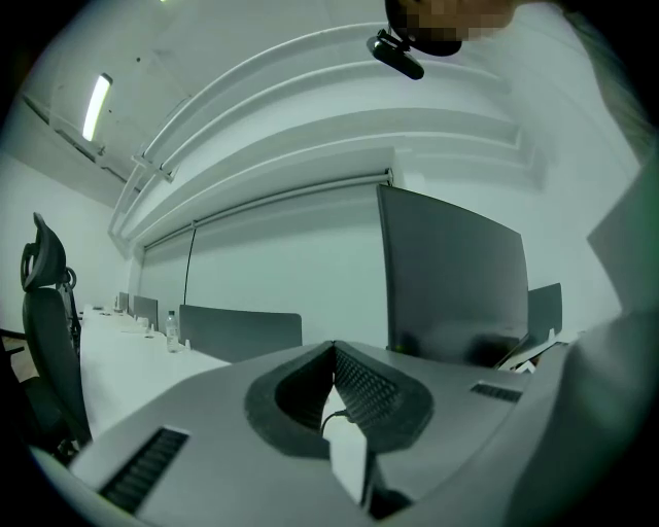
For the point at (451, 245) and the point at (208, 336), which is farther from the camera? the point at (208, 336)
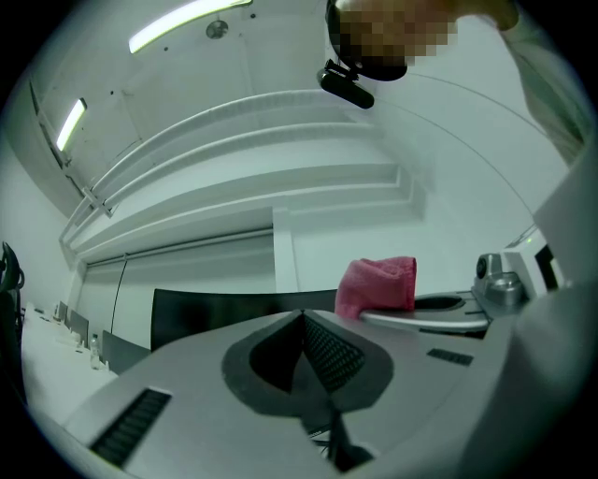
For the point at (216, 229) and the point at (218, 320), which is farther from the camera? the point at (216, 229)
